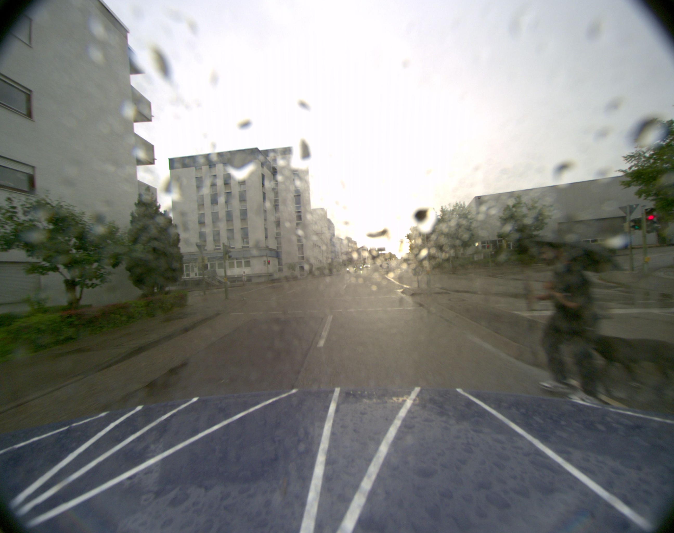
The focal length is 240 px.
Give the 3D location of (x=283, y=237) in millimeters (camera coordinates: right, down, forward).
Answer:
(-9282, -5293, 39877)

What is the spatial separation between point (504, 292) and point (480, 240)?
3516 centimetres

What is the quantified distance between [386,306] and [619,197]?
49.7 m

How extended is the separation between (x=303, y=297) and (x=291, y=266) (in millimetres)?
22885

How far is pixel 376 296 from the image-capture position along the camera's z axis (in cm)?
1262

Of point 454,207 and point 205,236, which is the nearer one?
point 205,236

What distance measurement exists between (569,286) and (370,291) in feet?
41.8

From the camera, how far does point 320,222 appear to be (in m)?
65.2

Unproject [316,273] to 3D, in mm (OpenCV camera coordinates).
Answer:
(-3602, 796, 38786)

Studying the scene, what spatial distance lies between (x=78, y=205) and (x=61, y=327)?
759 centimetres

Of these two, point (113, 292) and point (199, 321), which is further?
point (113, 292)

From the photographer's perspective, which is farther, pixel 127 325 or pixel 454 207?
pixel 454 207

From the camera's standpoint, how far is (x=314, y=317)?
783cm

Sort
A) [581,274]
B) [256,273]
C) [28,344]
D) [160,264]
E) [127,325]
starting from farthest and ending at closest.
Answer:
[256,273] > [160,264] > [127,325] > [28,344] > [581,274]

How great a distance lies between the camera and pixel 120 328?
6737 millimetres

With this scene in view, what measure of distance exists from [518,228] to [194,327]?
3889 centimetres

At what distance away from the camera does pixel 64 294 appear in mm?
9135

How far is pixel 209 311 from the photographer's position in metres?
9.91

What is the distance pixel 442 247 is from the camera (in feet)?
136

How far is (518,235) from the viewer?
101ft

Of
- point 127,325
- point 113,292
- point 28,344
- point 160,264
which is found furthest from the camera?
point 113,292

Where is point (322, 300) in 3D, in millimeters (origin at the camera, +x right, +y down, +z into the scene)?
(-802, 1553, 11717)

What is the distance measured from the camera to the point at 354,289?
55.3 feet
